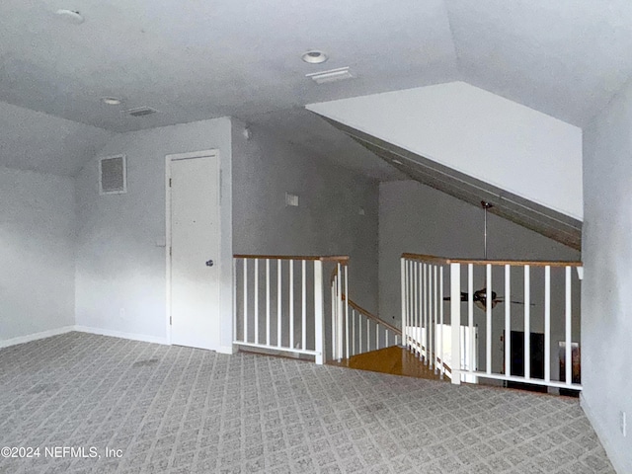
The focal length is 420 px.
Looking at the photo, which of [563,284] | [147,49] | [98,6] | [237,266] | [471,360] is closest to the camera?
[98,6]

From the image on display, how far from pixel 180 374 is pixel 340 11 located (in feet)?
10.3

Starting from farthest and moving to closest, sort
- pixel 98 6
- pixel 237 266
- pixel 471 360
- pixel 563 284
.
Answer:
pixel 563 284, pixel 237 266, pixel 471 360, pixel 98 6

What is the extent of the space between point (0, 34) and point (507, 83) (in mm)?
3277

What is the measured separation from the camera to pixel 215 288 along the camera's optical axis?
4.48m

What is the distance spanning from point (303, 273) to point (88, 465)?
2.34 meters

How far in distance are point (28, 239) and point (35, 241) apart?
82mm

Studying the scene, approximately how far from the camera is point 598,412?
8.49 ft

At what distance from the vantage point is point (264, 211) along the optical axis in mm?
5012

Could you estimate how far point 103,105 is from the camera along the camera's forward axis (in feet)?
13.1

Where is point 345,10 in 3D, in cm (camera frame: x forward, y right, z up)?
(230, 16, 123)

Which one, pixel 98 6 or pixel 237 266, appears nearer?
pixel 98 6

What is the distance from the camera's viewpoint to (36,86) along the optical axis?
137 inches

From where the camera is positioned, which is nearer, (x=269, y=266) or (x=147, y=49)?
(x=147, y=49)

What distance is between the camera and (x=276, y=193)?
207 inches

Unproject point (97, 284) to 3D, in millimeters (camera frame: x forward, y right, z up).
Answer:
(5305, -2750, -602)

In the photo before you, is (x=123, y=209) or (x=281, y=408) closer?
(x=281, y=408)

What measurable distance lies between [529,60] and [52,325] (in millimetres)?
5660

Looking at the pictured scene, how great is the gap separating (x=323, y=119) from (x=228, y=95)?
3.69ft

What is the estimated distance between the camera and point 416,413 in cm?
288

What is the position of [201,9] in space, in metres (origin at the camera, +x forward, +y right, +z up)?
(2.28, -0.62, 1.23)

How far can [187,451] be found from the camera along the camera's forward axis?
241 cm

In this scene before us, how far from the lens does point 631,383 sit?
2.08 m
